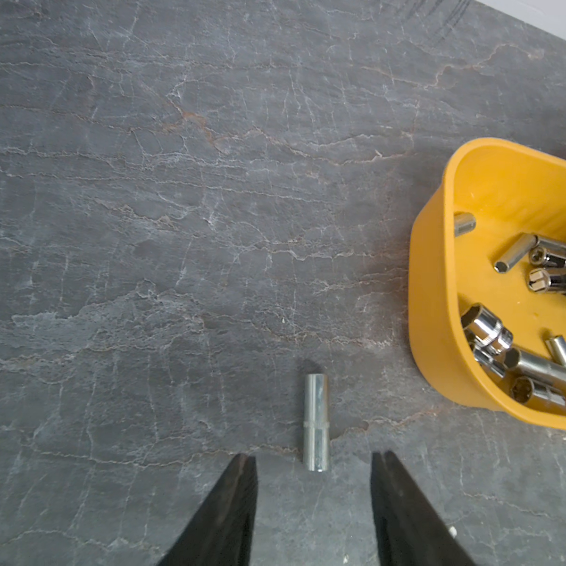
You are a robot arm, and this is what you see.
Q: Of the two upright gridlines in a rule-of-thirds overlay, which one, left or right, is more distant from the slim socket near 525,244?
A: left
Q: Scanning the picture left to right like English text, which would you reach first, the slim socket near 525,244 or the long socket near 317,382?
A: the long socket
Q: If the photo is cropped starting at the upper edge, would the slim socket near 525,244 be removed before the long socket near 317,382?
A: yes
